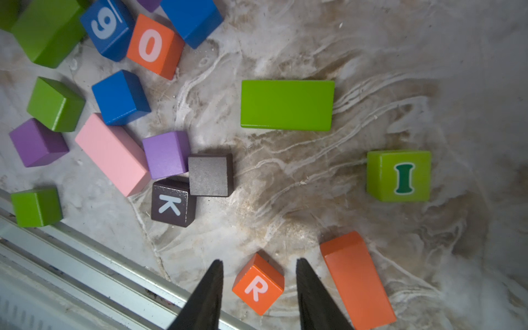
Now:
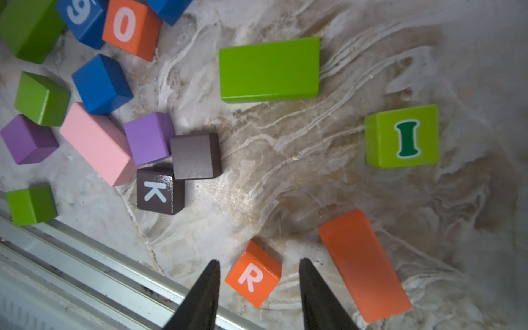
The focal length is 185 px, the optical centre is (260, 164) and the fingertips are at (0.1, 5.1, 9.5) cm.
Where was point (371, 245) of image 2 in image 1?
[365, 263]
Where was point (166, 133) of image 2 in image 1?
[184, 151]
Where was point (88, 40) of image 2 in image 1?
[111, 54]
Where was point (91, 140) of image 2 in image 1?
[107, 151]
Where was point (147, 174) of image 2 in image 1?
[163, 188]
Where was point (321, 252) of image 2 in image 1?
[320, 266]
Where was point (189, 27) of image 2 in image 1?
[212, 52]
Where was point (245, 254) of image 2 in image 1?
[252, 267]
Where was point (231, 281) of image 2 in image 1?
[237, 290]
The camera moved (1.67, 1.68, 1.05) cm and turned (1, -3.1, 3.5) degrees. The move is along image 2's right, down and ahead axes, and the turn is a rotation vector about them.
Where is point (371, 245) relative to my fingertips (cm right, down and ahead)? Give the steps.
Match in image 1: (365, 263)
Lens distortion: small, but non-square pixels can throw off triangulation
Depth by eye ≈ 11.1 cm
Right of the camera ≈ 6.7 cm
Down from the camera ≈ 4.5 cm
From the fingertips = (right, down, depth) - fingertips = (6.7, 4.5, 11.1) - (0.1, 5.1, 9.5) = (6.6, -0.6, 1.6) cm
If I closed now, would that point be between the fingertips? no
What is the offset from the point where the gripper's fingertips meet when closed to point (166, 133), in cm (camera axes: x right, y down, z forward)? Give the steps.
Match in image 1: (184, 151)
Lens distortion: small
Without the rotation = (184, 151) rotated by (-1, 3.1, -3.5) degrees = (195, 159)
Disparity in x = 195 - 166 = 29 px
Pixels from centre = 195 - 260 = -65 px
Depth = (focal length * move right - pixels from centre * move ahead) / disparity = (185 * 1.67 - (-65) * 1.05) / 29 = (308.95 - (-68.25)) / 29 = 377.2 / 29 = 13.0 cm
Right of the camera ≈ -6.6 cm
Down from the camera ≈ -2.0 cm
From the fingertips = (right, down, depth) - fingertips = (-6.6, -2.0, 13.0) - (0.1, 5.1, 9.5) = (-6.7, -7.1, 3.5) cm
If I closed now, would that point be between the fingertips? no
